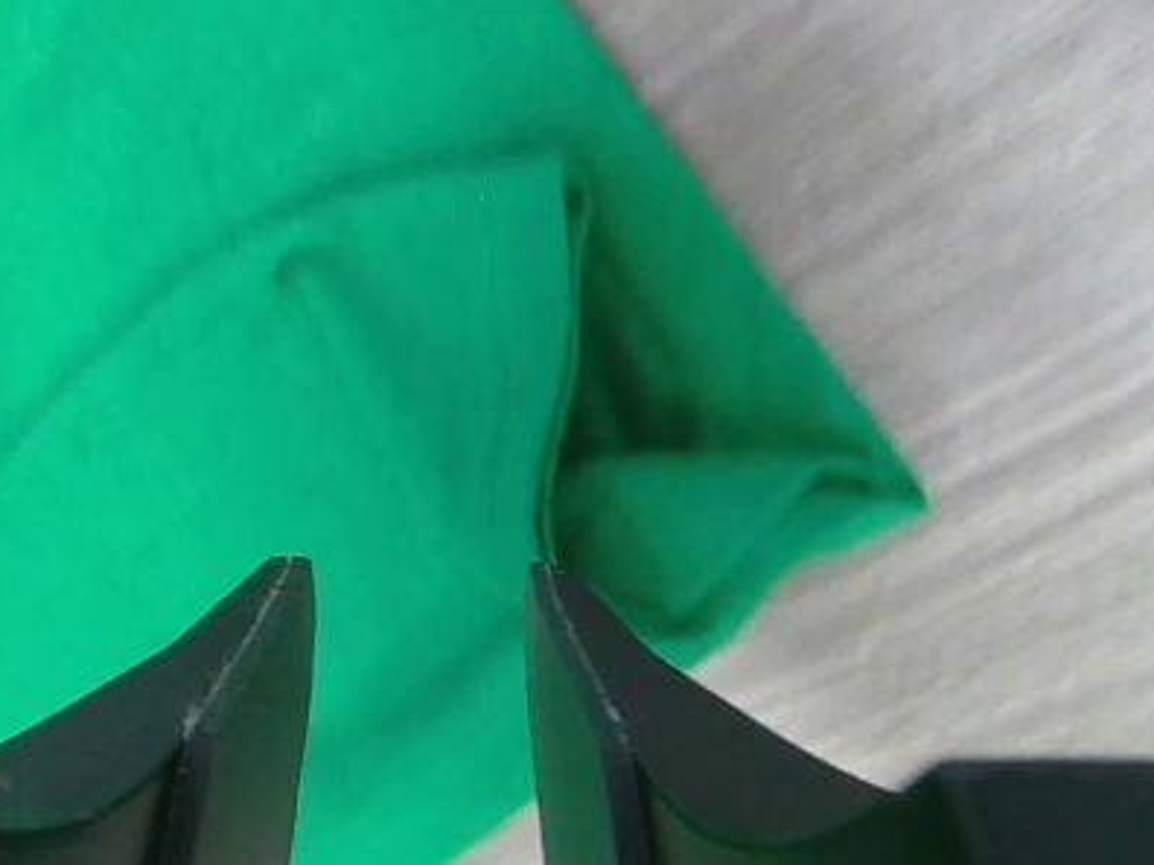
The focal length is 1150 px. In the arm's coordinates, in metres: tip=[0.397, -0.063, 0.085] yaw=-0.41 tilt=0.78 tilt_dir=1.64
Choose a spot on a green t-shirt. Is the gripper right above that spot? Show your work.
Green t-shirt: pixel (24, 283)
Where the gripper would land: (555, 498)
Gap right in the image ≈ -0.124 m
Gap up in the image ≈ 0.034 m
Image right, in the arm's axes = (cos(yaw), sin(yaw)) = (cos(-0.41), sin(-0.41)) = (0.917, -0.399)
Image up, in the arm's axes = (-sin(yaw), cos(yaw)) = (0.399, 0.917)
Move = gap right × image right + gap up × image up = -0.124 × (0.917, -0.399) + 0.034 × (0.399, 0.917) = (-0.100, 0.081) m
Goal = tip + move = (0.397, -0.063) + (-0.100, 0.081) = (0.297, 0.018) m
Length of the move = √((-0.100)² + 0.081²) = 0.129 m
Lined up (within 0.02 m)? 0.129 ≥ 0.02, so no
